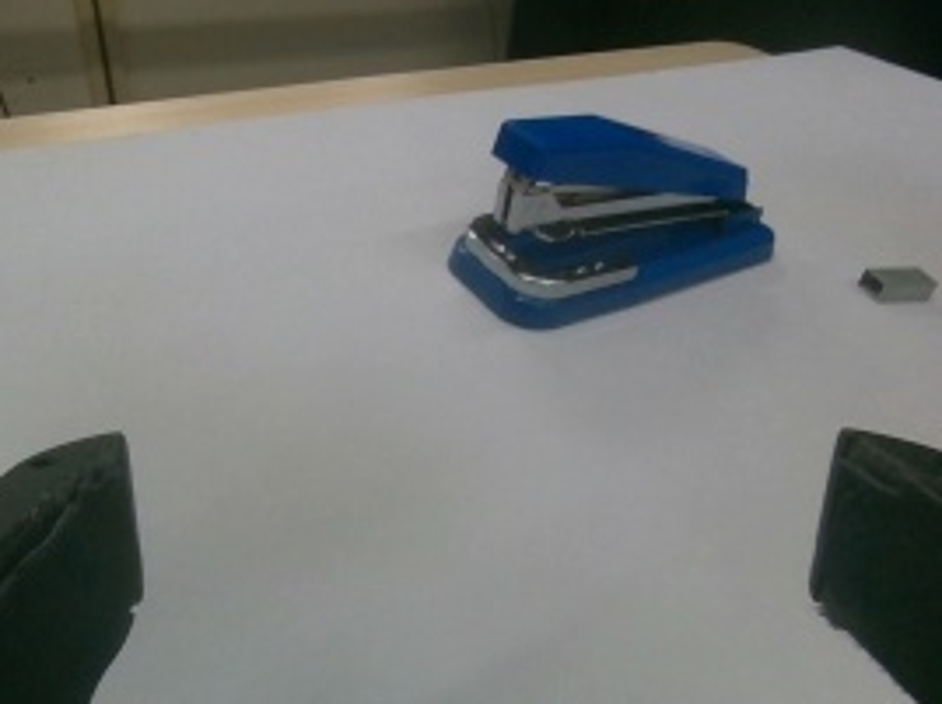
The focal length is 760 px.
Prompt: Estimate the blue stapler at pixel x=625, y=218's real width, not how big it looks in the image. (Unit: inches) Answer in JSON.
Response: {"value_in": 2.6}

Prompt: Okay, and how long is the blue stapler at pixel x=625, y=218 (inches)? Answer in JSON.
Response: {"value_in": 4.5}

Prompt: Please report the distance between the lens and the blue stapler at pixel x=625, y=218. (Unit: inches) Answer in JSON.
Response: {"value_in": 10.8}

